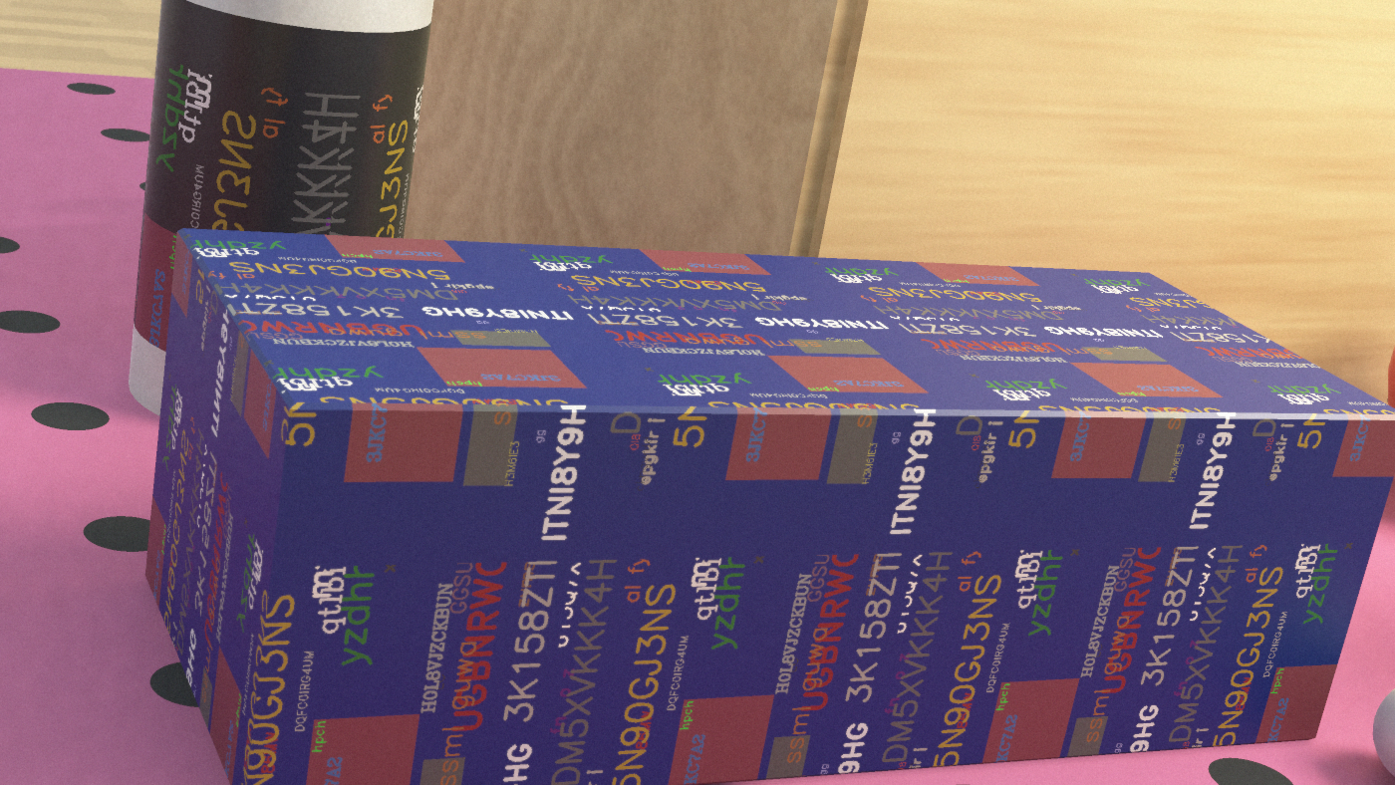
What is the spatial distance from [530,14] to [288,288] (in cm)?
22.5

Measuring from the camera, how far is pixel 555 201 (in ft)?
1.796

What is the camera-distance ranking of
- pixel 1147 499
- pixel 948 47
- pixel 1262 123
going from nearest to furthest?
pixel 1147 499, pixel 948 47, pixel 1262 123

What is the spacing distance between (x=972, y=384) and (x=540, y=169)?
220mm

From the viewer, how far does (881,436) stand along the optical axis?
0.340 m

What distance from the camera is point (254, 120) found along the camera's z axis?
0.436 meters

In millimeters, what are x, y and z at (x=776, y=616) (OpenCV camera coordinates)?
(13, 36, 345)

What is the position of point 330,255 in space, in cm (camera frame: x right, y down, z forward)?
(-6.3, -2.4, 36.6)

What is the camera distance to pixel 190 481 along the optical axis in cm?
35.4

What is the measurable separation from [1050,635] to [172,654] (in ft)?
0.496

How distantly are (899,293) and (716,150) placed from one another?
0.313 ft

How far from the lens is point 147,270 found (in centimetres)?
45.9

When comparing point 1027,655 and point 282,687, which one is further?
point 1027,655

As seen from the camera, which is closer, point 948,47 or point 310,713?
point 310,713

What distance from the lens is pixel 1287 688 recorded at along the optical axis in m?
0.399

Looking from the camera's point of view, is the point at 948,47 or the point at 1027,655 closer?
the point at 1027,655

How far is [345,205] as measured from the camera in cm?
44.8

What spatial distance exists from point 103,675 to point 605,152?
0.712ft

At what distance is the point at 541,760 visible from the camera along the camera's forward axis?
1.105ft

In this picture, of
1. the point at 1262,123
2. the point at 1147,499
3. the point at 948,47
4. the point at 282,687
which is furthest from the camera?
the point at 1262,123

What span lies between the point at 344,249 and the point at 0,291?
186 mm

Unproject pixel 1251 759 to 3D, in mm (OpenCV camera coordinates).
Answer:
(103, 68, 396)

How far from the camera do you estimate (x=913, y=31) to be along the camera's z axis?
457 millimetres
